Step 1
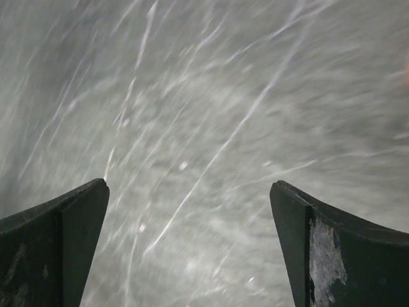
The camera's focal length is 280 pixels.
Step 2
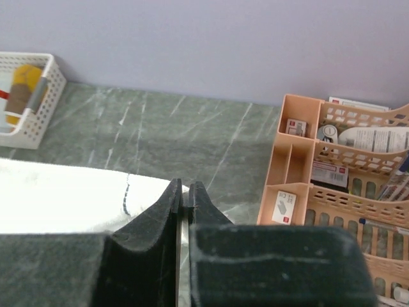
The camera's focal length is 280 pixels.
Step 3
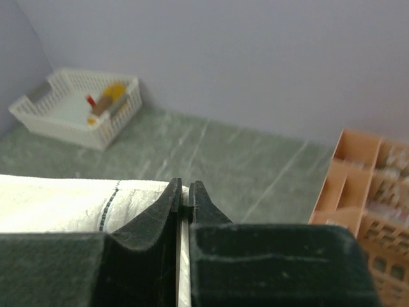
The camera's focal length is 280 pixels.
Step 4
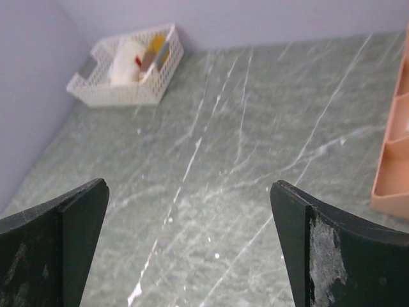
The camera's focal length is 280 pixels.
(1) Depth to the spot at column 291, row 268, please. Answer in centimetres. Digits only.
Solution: 12
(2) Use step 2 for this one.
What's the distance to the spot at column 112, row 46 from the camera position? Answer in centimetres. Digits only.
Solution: 54
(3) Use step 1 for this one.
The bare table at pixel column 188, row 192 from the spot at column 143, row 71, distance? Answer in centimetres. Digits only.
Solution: 18
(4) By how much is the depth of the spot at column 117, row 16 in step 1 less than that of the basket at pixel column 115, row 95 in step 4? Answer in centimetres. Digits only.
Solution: 30
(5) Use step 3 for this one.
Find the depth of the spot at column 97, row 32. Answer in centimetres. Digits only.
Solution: 68
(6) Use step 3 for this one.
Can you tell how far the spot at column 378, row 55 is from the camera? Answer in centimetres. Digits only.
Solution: 44
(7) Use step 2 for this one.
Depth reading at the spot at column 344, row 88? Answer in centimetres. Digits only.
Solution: 52
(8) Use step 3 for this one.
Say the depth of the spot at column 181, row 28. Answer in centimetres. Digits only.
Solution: 56
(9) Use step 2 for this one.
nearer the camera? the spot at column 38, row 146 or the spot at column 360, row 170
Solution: spot at column 360, row 170
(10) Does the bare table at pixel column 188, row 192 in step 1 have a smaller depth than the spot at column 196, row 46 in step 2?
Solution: Yes.
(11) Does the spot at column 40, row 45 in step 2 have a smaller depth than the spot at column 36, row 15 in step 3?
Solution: Yes.
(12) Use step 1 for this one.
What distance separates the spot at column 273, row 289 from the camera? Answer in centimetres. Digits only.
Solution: 26
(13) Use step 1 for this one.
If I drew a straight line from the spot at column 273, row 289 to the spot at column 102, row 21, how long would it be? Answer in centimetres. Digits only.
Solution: 44
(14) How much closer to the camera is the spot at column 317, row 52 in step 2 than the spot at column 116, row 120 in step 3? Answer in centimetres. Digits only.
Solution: 23
